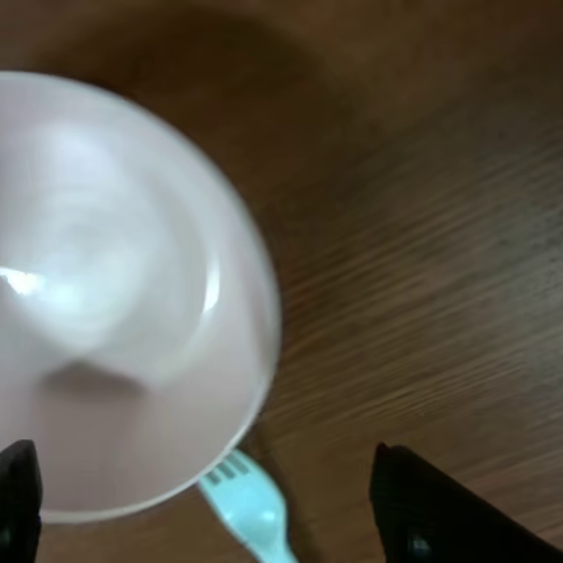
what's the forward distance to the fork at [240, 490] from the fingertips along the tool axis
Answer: 72 mm.
